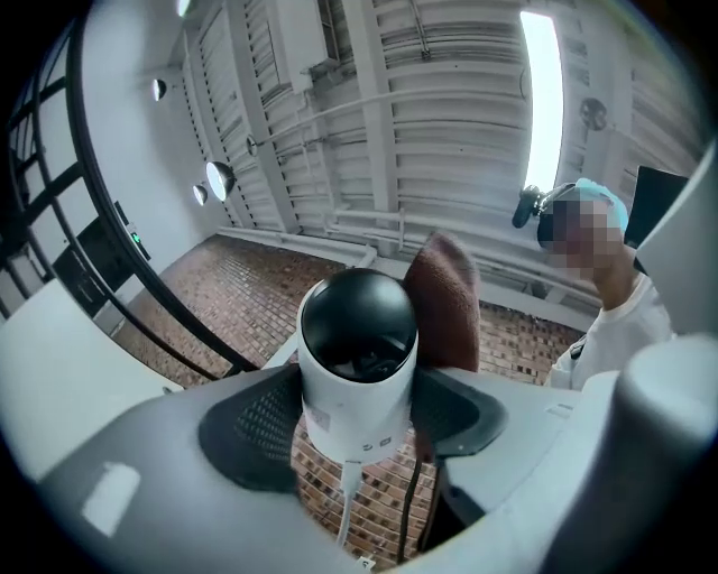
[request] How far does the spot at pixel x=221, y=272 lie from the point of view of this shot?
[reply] The spot at pixel x=221, y=272 sits about 238.9 cm away.
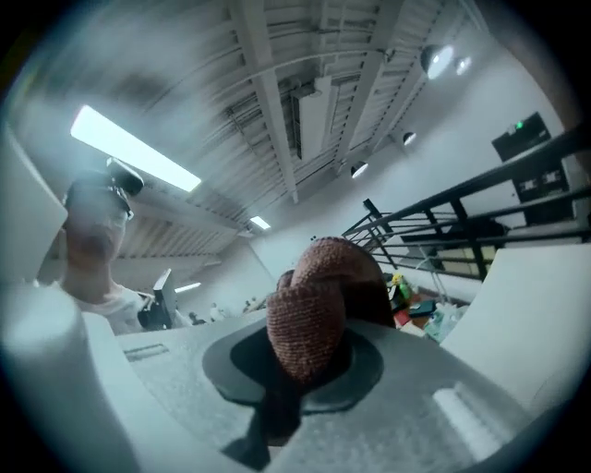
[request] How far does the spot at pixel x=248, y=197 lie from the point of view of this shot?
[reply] The spot at pixel x=248, y=197 sits about 317.0 cm away.
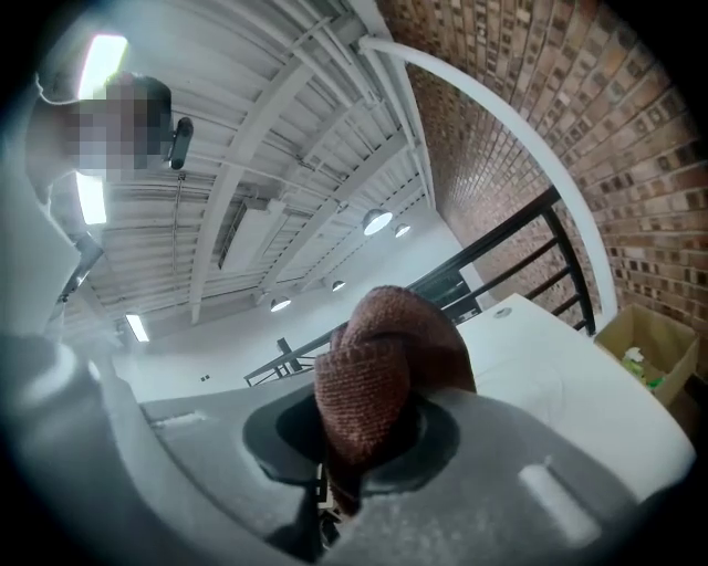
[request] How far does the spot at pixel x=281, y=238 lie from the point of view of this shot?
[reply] The spot at pixel x=281, y=238 sits about 317.4 cm away.
